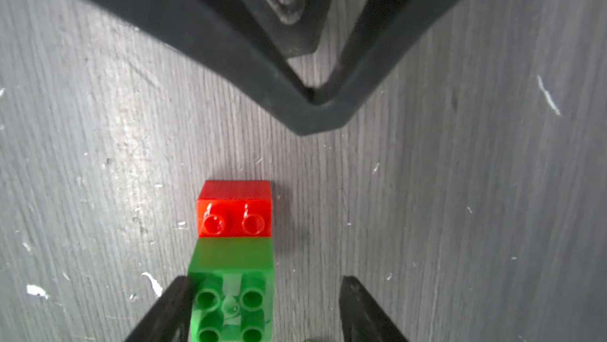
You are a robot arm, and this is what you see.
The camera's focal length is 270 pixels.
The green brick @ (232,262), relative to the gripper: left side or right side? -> left
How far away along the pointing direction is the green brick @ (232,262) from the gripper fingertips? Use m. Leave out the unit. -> 0.006
